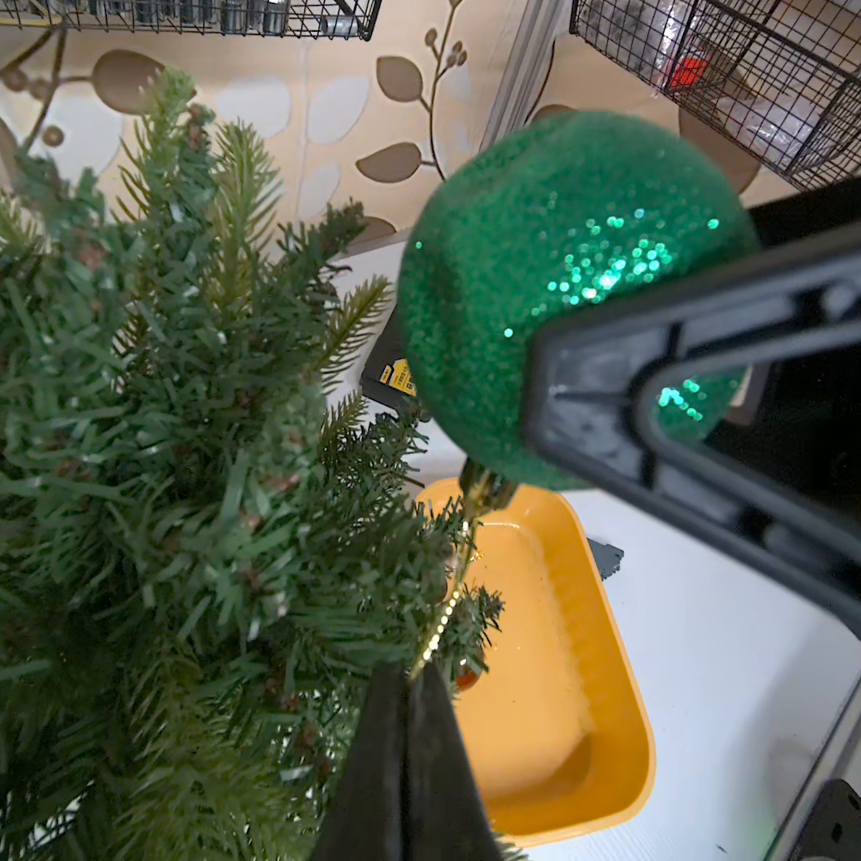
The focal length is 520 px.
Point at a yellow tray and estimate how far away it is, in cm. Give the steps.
Position in the image: (551, 717)
Opposite edges: (468, 688), (619, 639)
Span in pixels = √((619 - 468)² + (688 - 639)²) = 159 px
Actual span ≈ 12.8 cm
Depth = focal length × actual span / span in pixels = 520 × 12.8 / 159 = 41.9 cm
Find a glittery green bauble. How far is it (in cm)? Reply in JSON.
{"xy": [592, 208], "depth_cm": 6.4}
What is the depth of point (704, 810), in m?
0.416
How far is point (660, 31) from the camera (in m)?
0.423
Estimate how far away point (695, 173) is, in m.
0.067
